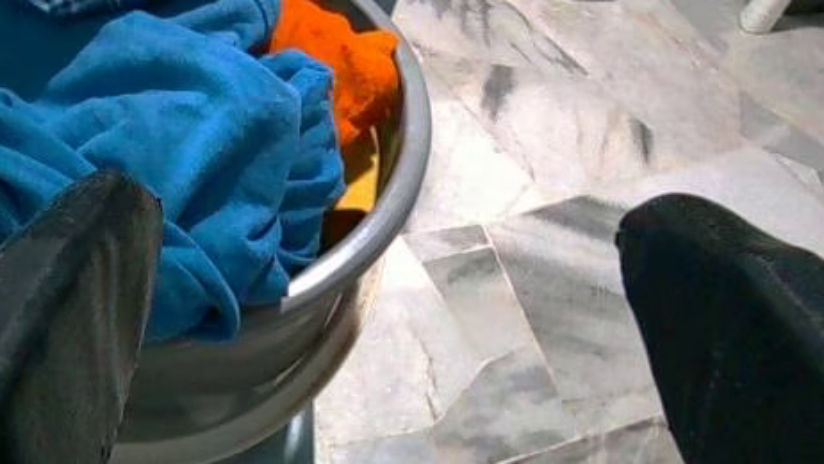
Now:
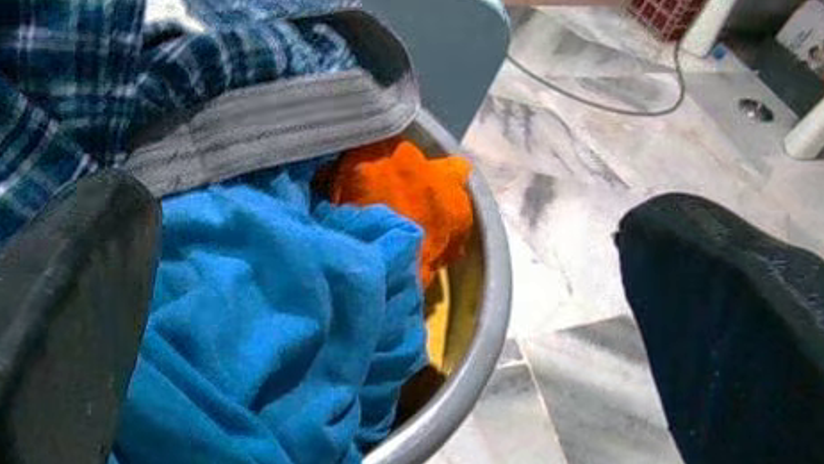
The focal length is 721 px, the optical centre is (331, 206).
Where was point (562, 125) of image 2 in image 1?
[520, 16]
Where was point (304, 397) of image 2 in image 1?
[227, 215]
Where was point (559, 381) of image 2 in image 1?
[523, 260]
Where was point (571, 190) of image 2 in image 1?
[530, 79]
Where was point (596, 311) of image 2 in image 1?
[558, 192]
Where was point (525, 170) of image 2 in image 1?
[483, 63]
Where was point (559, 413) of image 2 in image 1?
[524, 289]
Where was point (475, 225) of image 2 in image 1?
[399, 87]
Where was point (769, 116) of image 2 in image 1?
out of view
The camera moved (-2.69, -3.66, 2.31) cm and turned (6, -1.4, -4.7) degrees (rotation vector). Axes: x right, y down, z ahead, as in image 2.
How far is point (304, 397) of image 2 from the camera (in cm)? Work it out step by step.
Same point in image 1: (227, 215)
Lens distortion: small
Corrected for the turn = (227, 215) rotated by (-6, 1.4, 4.7) degrees = (241, 283)
Disparity in y = 283 − 397 = -114 px
Pixels from centre = 283 − 206 = 77 px
Depth = (focal length × move down − pixels from centre × move ahead) ÷ disparity = (721 × (-3.66) − 77 × 2.31) ÷ (-114) = (-2638.86 − 177.87) ÷ (-114) = -2816.73 ÷ (-114) = 24.7 cm
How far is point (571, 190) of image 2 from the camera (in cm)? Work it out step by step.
Same point in image 1: (530, 79)
Lens distortion: small
Corrected for the turn = (530, 79) rotated by (-6, 1.4, 4.7) degrees = (553, 172)
Disparity in x = 553 − 571 = -18 px
Pixels from centre = 553 − 331 = 222 px
Depth = (focal length × move right − pixels from centre × move ahead) ÷ disparity = (721 × (-2.69) − 222 × 2.31) ÷ (-18) = (-1939.49 − 512.82) ÷ (-18) = -2452.31 ÷ (-18) = 136.2 cm
